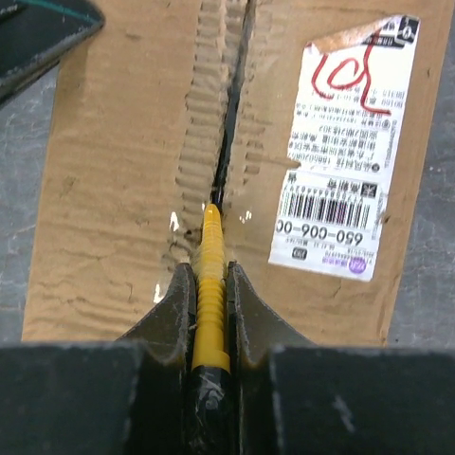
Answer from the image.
Set the gripper width for the white label: how wide is it, in cm? Number only.
5.0
How far would I have to move to get from the white label located at 349,109 to the yellow ribbed stick located at 210,265 in a straight line, in cm? Number only.
10.5
What is the longest measurement of the white label, in cm? Number only.
11.0
